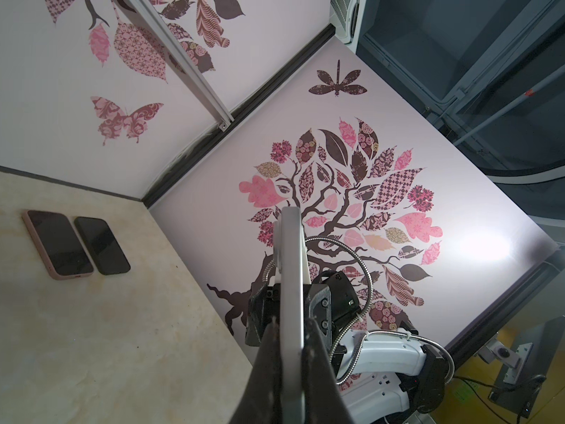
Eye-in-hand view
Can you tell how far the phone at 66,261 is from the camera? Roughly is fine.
436 mm.
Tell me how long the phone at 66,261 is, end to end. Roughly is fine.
146 mm.
